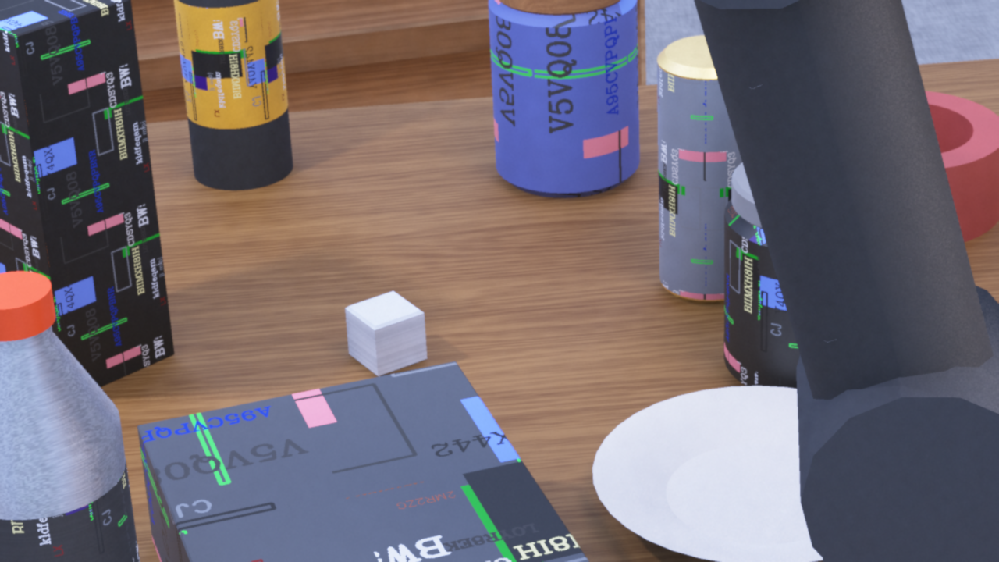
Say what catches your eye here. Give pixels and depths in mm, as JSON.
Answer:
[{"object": "block", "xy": [386, 333], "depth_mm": 1156}, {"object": "can", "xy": [693, 172], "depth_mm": 1180}]

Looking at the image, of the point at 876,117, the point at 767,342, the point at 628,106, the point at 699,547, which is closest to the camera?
the point at 876,117

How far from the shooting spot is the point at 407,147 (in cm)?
141.5

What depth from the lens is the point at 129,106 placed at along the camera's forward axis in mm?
1123

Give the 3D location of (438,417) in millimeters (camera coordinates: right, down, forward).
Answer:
(-27, 60, 1006)

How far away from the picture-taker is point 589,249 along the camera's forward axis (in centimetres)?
128.1

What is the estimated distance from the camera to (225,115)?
1.347m

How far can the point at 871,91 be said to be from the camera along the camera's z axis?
75.4cm

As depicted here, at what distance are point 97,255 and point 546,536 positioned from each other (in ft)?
1.075

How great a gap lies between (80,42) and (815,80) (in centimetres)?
45.8

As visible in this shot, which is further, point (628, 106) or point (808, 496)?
point (628, 106)

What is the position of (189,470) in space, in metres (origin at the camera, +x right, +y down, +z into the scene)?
(-0.131, 0.080, 0.977)

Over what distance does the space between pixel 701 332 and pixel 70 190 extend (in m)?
0.328

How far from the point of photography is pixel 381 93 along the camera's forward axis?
2751 millimetres

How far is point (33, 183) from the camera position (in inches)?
43.34

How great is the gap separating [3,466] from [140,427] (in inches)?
6.75

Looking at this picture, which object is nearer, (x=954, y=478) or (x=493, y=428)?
(x=954, y=478)

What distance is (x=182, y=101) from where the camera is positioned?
2.756m
